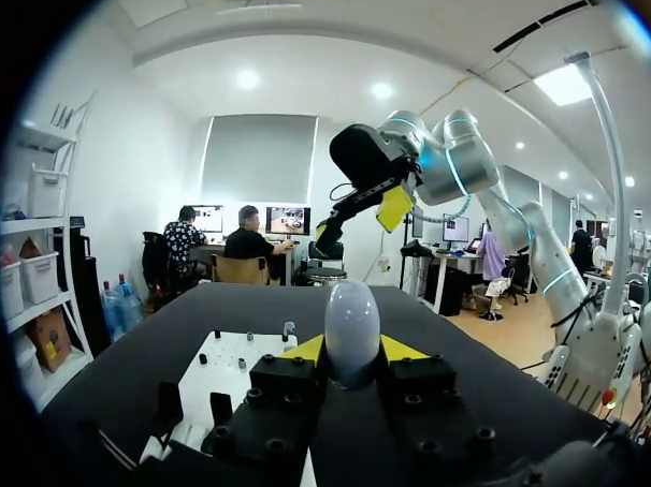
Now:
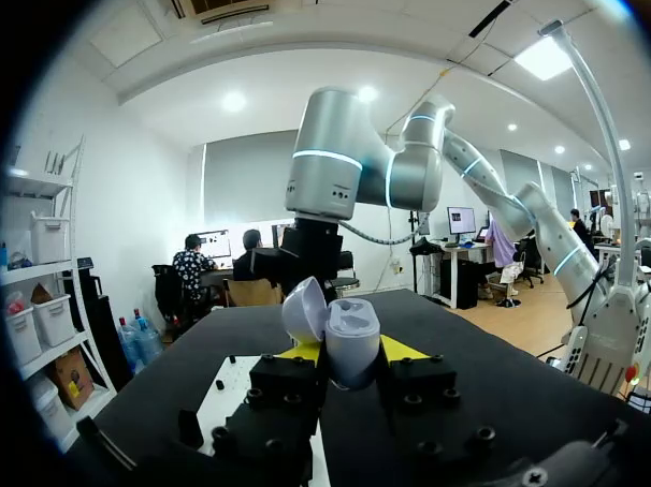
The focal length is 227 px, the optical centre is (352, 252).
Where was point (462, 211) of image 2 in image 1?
[457, 220]
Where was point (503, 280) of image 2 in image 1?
[488, 293]
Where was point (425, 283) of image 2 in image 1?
[411, 285]
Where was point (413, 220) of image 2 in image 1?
[407, 221]
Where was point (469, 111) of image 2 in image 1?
[480, 123]
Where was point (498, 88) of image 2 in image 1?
[513, 106]
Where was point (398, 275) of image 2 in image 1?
[385, 273]
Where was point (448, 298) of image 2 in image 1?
[432, 303]
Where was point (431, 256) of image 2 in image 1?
[420, 260]
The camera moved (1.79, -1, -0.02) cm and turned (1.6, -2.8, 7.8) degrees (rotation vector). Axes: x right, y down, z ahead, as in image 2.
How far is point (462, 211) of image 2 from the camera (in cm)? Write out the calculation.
In image 1: (457, 220)
Lens distortion: too large to triangulate
Depth ≈ 268.4 cm
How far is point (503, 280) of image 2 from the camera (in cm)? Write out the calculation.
In image 1: (488, 293)
Lens distortion: too large to triangulate
Depth ≈ 207.4 cm
